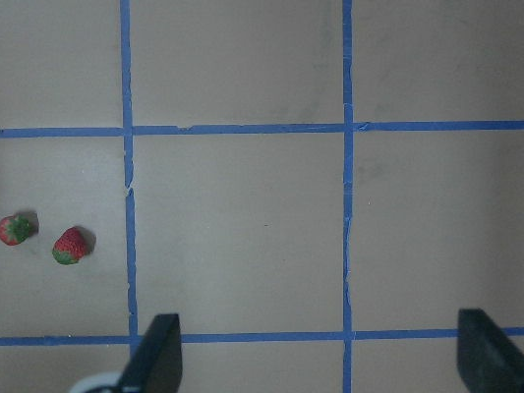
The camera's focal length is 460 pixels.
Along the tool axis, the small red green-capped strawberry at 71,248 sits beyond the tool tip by 32 cm.
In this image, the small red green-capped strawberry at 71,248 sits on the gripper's left.
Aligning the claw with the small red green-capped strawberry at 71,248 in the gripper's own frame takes 24 cm left and 7 cm down.
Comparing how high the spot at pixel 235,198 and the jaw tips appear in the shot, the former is higher.
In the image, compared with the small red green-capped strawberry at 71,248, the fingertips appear lower.
